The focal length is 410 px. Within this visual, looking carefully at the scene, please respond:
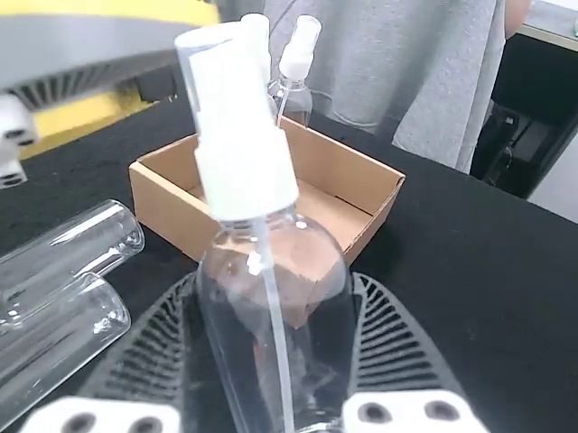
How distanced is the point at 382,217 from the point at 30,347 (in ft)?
0.801

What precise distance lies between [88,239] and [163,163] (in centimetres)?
8.7

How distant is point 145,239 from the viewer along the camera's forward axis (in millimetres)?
295

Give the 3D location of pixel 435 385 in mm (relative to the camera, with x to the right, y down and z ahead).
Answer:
(30, 35, 82)

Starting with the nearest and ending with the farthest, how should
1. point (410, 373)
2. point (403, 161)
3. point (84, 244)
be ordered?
point (410, 373) < point (84, 244) < point (403, 161)

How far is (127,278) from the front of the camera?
0.268 metres

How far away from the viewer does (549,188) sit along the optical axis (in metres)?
1.180

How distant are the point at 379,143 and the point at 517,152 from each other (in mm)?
970

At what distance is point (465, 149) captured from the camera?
64.3cm

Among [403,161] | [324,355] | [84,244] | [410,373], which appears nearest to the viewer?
[410,373]

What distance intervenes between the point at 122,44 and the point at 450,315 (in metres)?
0.265

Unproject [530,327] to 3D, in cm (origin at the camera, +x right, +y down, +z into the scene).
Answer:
(17.2, 8.0, 28.7)

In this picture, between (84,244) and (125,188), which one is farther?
(125,188)

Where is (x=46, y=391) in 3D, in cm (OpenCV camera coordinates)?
(-12.0, 9.1, 20.7)

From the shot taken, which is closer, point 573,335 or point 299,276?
point 299,276

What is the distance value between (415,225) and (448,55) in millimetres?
370

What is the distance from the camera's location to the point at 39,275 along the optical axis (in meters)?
0.226

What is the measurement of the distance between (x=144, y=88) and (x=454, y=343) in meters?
0.240

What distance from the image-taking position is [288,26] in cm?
68.5

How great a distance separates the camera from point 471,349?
267 millimetres

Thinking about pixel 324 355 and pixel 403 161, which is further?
pixel 403 161

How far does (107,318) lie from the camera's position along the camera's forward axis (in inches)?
8.81

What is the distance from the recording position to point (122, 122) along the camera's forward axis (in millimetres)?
394
